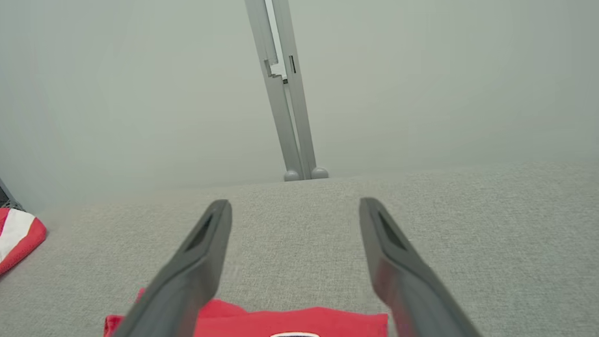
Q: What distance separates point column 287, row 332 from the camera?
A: Roughly 20.1 cm.
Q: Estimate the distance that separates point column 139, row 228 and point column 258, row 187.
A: Roughly 17.2 cm.
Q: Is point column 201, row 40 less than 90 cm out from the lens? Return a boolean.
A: True
